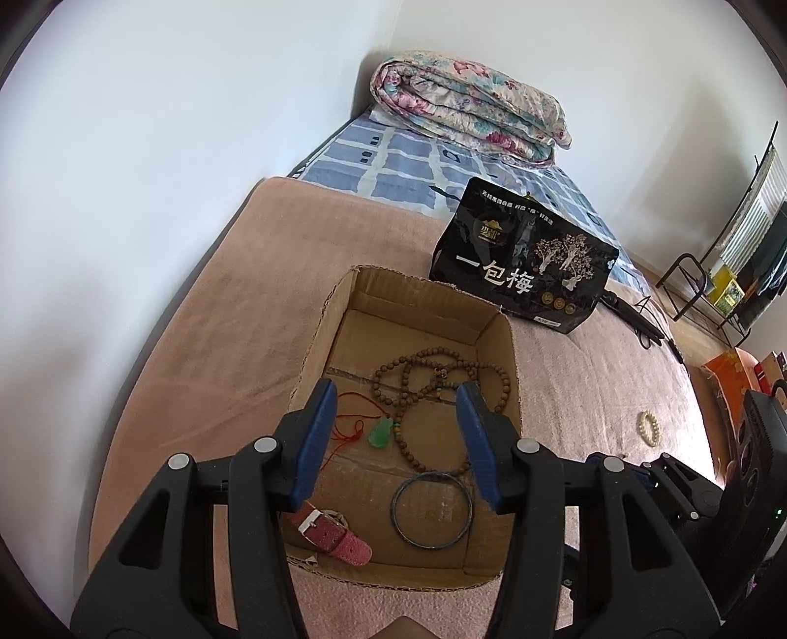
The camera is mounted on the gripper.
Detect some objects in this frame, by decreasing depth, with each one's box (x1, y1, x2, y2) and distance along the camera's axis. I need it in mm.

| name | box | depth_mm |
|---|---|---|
| folded floral quilt | [370, 51, 571, 166] | 836 |
| black hair straightener | [600, 290, 684, 364] | 477 |
| black snack bag | [430, 177, 619, 333] | 347 |
| cardboard box | [282, 266, 518, 590] | 327 |
| green jade pendant | [367, 417, 393, 449] | 243 |
| red leather strap | [284, 501, 372, 566] | 138 |

